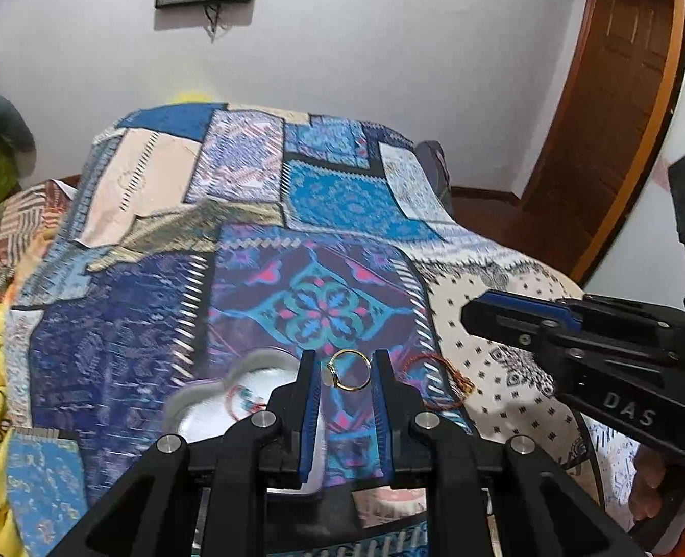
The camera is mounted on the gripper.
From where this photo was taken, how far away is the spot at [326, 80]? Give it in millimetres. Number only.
1211
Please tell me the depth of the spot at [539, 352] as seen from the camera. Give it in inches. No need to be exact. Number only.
4
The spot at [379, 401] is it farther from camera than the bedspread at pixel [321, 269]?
No
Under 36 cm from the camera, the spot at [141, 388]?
Yes
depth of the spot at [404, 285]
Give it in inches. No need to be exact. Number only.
12
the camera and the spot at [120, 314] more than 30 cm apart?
No
